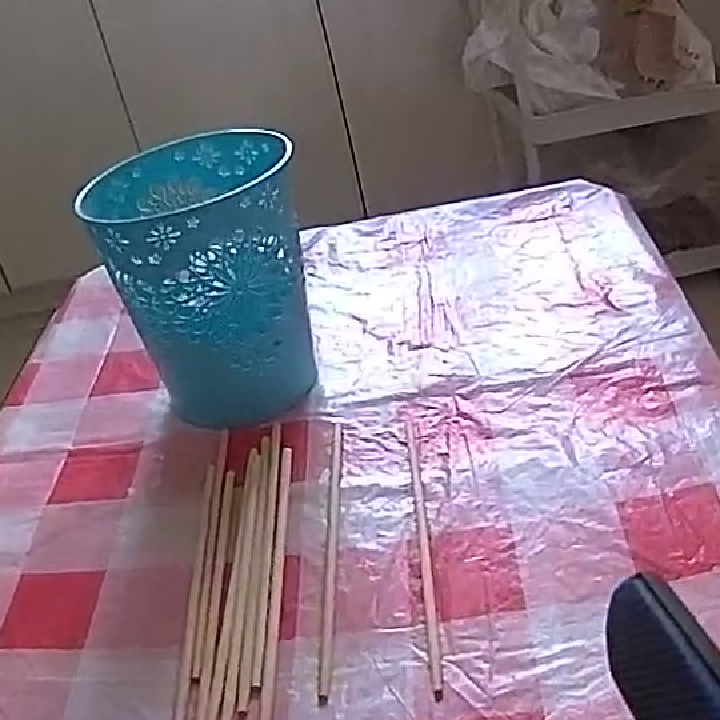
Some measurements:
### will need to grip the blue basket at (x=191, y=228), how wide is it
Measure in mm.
108 mm.

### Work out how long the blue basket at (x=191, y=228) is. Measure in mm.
191 mm.

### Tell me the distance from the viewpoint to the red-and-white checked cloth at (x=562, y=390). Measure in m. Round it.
0.47 m.

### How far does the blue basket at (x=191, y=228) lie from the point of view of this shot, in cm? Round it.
44 cm.

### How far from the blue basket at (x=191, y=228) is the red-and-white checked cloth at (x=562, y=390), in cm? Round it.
24 cm.

